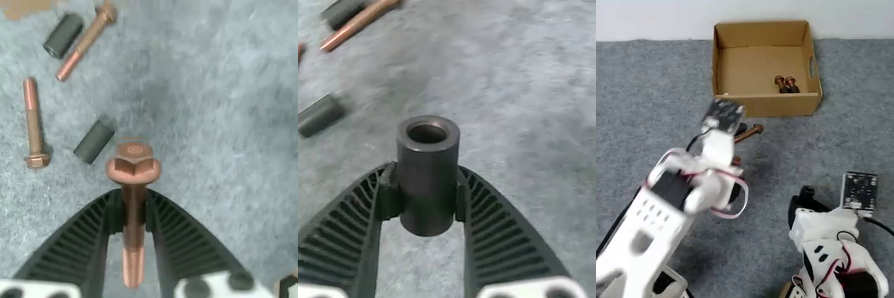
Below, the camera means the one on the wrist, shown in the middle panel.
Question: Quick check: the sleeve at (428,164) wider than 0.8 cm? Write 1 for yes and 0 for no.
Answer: 1

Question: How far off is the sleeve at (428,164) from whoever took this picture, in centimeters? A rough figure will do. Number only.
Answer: 11

